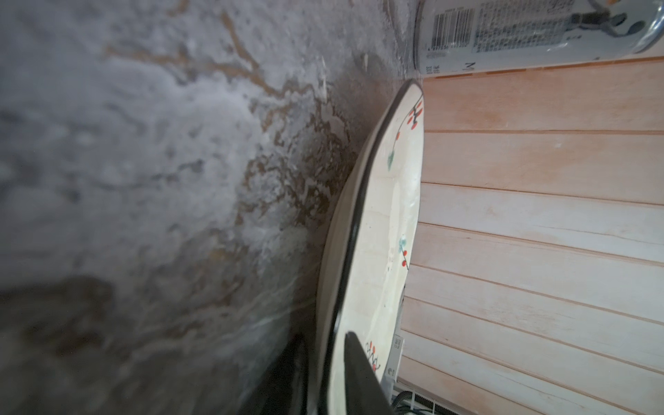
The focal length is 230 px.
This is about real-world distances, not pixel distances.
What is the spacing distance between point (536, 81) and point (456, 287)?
0.297m

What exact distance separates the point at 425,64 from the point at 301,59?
0.187 m

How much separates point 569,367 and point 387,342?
1.268 feet

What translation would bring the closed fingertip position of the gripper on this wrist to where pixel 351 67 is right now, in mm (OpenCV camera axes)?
(12, -110, 6)

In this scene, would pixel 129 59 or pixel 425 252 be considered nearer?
pixel 129 59

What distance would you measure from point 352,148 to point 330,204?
3.0 centimetres

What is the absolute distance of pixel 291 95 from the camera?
0.068 metres

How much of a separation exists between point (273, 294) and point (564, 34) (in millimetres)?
239

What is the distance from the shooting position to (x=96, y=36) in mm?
31

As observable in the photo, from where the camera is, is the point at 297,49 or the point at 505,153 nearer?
the point at 297,49

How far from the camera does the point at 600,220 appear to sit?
0.964 ft

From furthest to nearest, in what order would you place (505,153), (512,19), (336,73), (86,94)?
1. (505,153)
2. (512,19)
3. (336,73)
4. (86,94)

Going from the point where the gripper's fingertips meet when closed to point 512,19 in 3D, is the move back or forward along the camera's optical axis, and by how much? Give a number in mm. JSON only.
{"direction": "forward", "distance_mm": 70}

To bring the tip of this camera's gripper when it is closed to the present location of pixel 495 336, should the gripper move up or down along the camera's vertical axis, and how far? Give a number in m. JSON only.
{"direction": "down", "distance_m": 0.145}

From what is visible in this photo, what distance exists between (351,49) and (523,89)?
0.311 m

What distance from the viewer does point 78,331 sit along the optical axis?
34mm

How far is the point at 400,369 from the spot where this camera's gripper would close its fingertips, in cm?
52.3

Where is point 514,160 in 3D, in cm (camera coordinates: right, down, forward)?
(25.5, -6.7, 31.3)

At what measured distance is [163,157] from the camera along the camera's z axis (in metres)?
0.041

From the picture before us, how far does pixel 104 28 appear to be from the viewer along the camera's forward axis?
0.032 meters

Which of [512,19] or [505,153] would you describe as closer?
[512,19]

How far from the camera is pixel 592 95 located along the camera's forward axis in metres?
0.263

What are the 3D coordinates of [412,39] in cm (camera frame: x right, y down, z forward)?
(7.1, -13.5, 19.2)

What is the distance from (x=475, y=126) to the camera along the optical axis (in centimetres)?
31.9

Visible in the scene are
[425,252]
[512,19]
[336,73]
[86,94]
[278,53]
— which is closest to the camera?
[86,94]

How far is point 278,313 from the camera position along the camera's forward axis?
0.080m

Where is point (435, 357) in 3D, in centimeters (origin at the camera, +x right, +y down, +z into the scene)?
(21.8, 26.7, 46.2)
